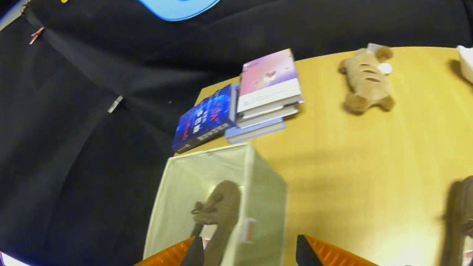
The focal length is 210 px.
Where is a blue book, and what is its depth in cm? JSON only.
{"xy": [236, 135], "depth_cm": 55.0}
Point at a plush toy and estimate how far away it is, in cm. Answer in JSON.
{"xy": [365, 67], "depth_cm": 40.4}
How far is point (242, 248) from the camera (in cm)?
23.4
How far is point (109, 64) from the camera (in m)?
0.74
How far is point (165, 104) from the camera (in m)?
1.04
